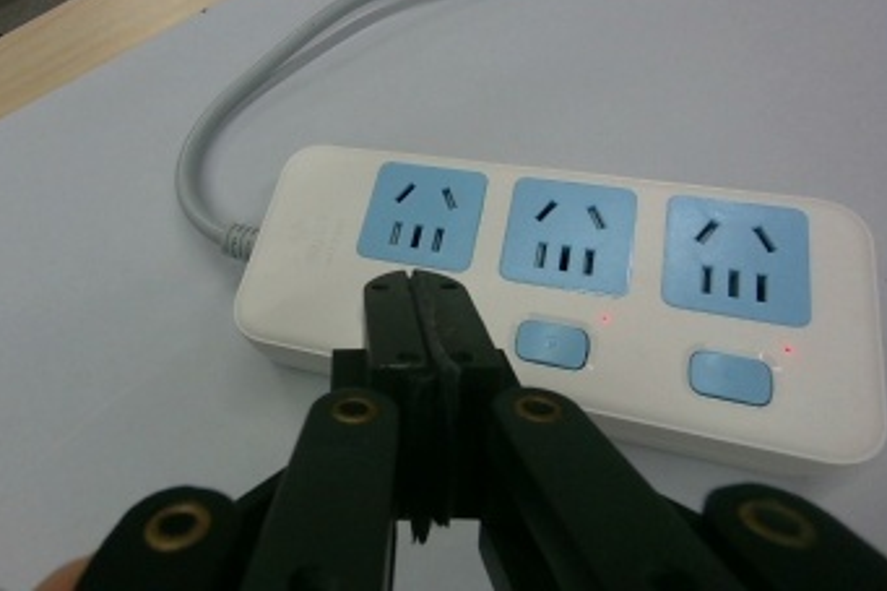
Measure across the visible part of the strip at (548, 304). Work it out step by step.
Physical span ≈ 16.6 cm
Edge pixels: (246, 271), (879, 342)
Span in pixels = sqrt((879 - 246)^2 + (342 - 271)^2) = 637 px
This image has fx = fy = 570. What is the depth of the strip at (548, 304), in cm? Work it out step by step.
Depth = focal length * physical span / span in pixels = 570 * 16.6 / 637 = 14.9 cm
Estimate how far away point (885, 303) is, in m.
0.167
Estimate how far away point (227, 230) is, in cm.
19.3
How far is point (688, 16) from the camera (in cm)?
22.3
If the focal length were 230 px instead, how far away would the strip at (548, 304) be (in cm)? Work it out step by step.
Depth = focal length * physical span / span in pixels = 230 * 16.6 / 637 = 6.0 cm
